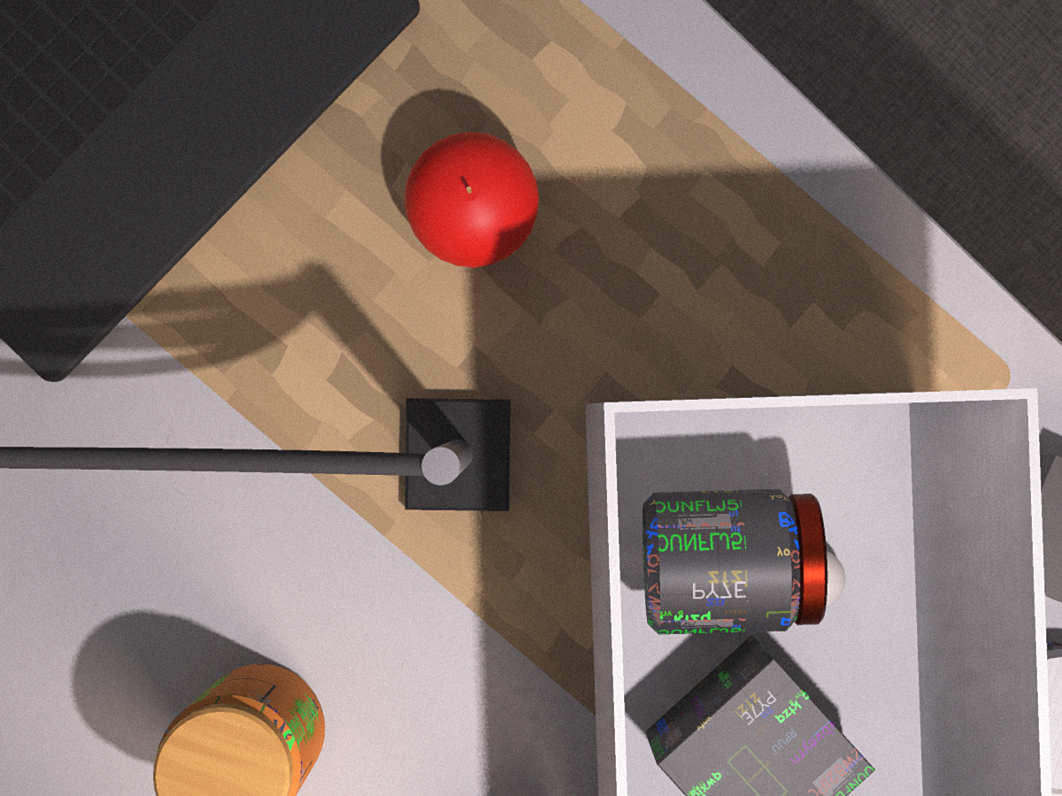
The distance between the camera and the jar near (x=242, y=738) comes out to 79.4 cm.
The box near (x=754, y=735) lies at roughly 83.2 cm from the camera.
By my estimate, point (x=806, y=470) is 91.7 cm from the camera.
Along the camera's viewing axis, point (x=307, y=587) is 91.9 cm out.
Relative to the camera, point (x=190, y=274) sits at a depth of 92.0 cm.
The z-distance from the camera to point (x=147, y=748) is 91.9 cm.
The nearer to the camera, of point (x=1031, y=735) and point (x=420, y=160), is point (x=1031, y=735).
